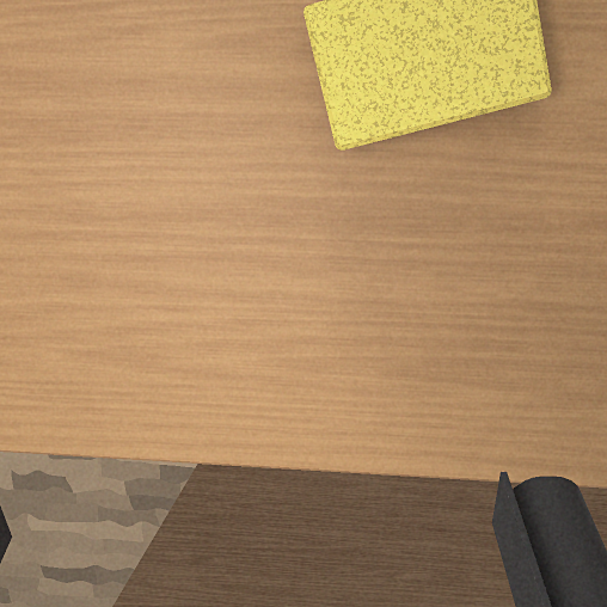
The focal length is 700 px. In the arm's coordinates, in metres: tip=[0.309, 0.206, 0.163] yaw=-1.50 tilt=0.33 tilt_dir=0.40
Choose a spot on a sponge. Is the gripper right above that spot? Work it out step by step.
Sponge: at (423, 62)
Going straight down, the gripper lands at: (350, 246)
Offset right in the image: about 0.033 m
Offset up in the image: about 0.077 m
Image right, in the arm's axes = (cos(yaw), sin(yaw)) = (cos(-1.50), sin(-1.50)) = (0.071, -0.997)
Image up, in the arm's axes = (-sin(yaw), cos(yaw)) = (0.997, 0.071)
Move = offset right * image right + offset up * image up = 0.033 * (0.071, -0.997) + 0.077 * (0.997, 0.071) = (0.079, -0.027) m
Target = tip + move = (0.309, 0.206) + (0.079, -0.027) = (0.388, 0.179) m
Length of the move = sqrt(0.079^2 + (-0.027)^2) = 0.083 m
Lined up (within 0.02 m)? 0.083 >= 0.02, so no
